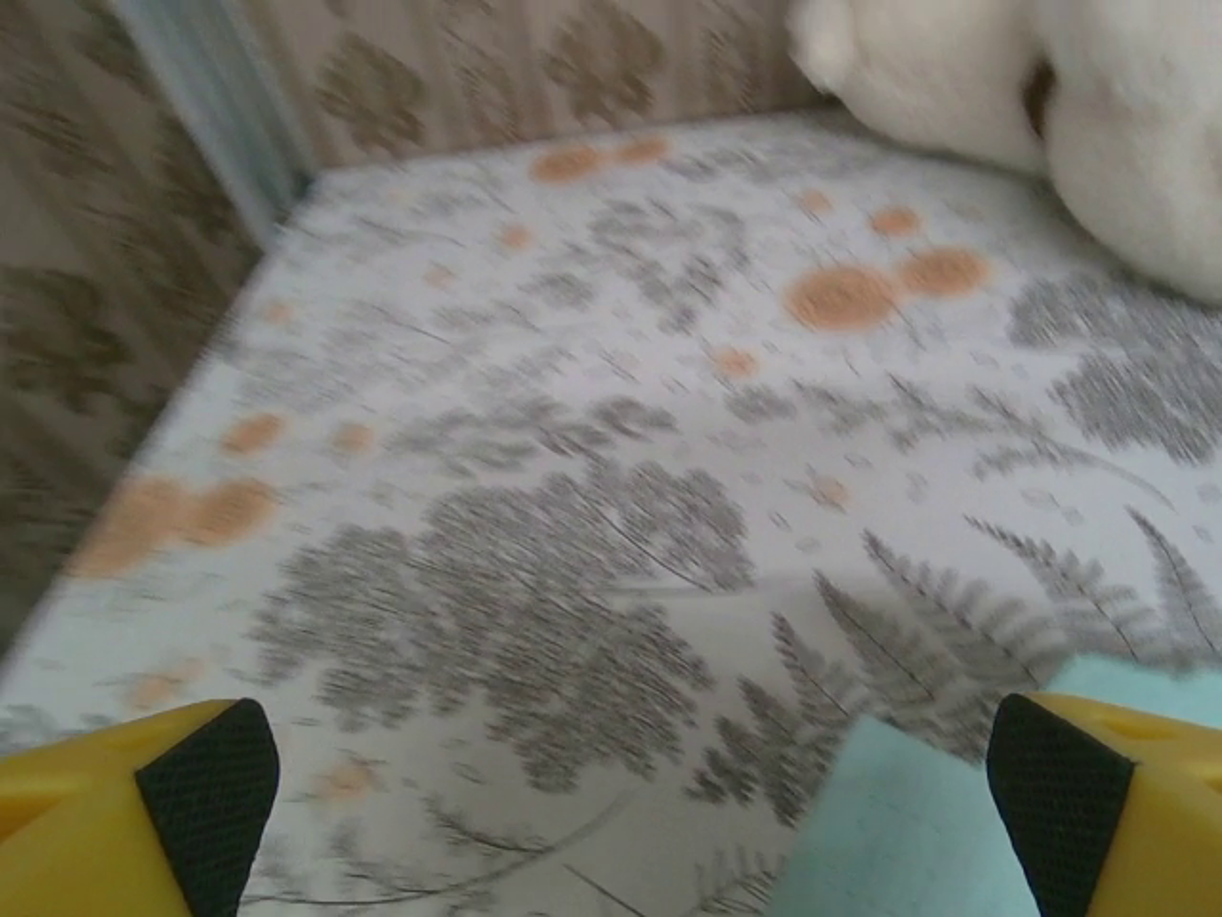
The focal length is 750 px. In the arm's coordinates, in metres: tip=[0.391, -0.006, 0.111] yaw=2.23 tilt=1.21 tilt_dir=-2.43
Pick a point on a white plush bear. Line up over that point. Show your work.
White plush bear: at (1070, 115)
Spot straight below the gripper: (698, 911)
Error right in the image: about 0.141 m
Error up in the image: about 0.198 m
Image right, in the arm's axes = (cos(yaw), sin(yaw)) = (cos(2.23), sin(2.23)) = (-0.612, 0.790)
Image up, in the arm's axes = (-sin(yaw), cos(yaw)) = (-0.790, -0.612)
Move = error right * image right + error up * image up = 0.141 * (-0.612, 0.790) + 0.198 * (-0.790, -0.612) = (-0.243, -0.010) m
New position = tip + move = (0.391, -0.006) + (-0.243, -0.010) = (0.148, -0.016) m
Distance to move = sqrt((-0.243)^2 + (-0.010)^2) = 0.243 m
Lined up already (within 0.02 m)? 0.243 >= 0.02, so no
